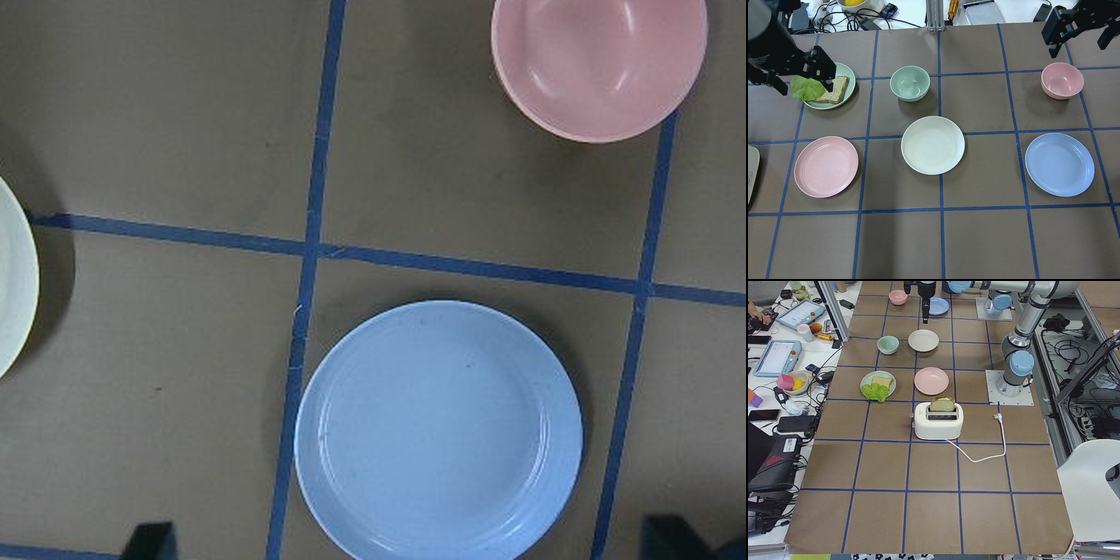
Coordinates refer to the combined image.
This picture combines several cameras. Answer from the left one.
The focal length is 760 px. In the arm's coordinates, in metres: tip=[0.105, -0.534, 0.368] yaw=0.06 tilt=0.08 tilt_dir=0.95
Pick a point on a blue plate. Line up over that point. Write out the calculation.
Blue plate: pixel (439, 441)
Going straight down, the gripper lands at: (339, 321)
Offset right in the image ≈ 0.069 m
Offset up in the image ≈ -0.087 m
Image right, in the arm's axes = (cos(yaw), sin(yaw)) = (cos(0.06), sin(0.06)) = (0.998, 0.060)
Image up, in the arm's axes = (-sin(yaw), cos(yaw)) = (-0.060, 0.998)
Move = offset right × image right + offset up × image up = 0.069 × (0.998, 0.060) + (-0.087) × (-0.060, 0.998) = (0.074, -0.083) m
Target = tip + move = (0.105, -0.534) + (0.074, -0.083) = (0.179, -0.617) m
Length of the move = √(0.074² + (-0.083)²) = 0.111 m
Lined up before moving (within 0.02 m)? 0.111 ≥ 0.02, so no
